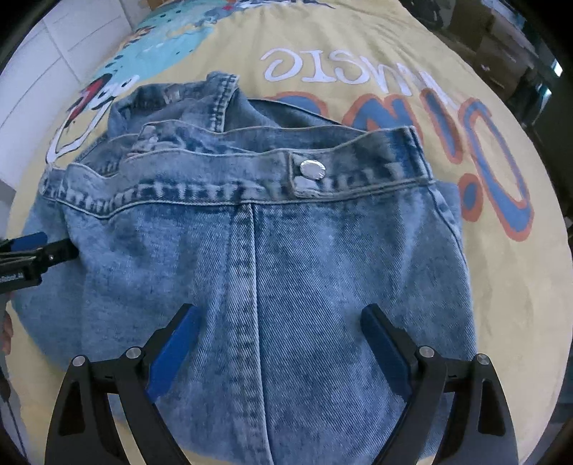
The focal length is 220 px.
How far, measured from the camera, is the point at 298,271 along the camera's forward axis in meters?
0.12

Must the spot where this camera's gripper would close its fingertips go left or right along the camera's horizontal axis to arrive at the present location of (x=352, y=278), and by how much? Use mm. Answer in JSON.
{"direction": "right", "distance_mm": 39}

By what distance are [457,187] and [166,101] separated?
12.03 inches

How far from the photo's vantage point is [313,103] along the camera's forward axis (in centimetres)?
18.6

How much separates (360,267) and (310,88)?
0.20m

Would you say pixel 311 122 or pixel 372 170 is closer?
pixel 372 170

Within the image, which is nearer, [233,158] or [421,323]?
[421,323]

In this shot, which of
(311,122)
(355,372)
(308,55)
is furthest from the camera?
(308,55)

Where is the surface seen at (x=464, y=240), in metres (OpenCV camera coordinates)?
(0.146, -0.004, 0.135)

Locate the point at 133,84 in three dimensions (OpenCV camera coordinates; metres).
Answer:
(-0.266, -0.284, 0.243)

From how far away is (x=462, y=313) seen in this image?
100 mm

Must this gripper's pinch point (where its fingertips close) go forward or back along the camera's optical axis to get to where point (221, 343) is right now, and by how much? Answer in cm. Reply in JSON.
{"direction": "back", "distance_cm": 2.0}

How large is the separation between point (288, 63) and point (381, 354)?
0.32m

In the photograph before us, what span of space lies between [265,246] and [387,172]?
9.4 centimetres

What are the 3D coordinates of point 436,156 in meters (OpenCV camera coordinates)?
(0.143, -0.083, 0.159)

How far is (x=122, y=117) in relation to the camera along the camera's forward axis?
0.591 ft

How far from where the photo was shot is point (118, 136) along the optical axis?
0.16m

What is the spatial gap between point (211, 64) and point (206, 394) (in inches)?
14.54

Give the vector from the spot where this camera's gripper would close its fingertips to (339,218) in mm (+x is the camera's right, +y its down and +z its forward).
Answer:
(33, -52, 4)

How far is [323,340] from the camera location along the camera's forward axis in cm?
11.0

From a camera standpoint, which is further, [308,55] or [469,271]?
[308,55]

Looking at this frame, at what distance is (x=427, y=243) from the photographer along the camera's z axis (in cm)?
12.0

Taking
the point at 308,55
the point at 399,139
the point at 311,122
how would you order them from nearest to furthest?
the point at 399,139, the point at 311,122, the point at 308,55

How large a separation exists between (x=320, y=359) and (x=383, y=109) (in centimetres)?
23.0

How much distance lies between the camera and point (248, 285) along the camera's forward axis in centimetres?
12.1

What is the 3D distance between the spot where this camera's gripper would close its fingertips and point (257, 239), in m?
0.04

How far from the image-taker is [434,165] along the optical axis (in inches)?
6.14
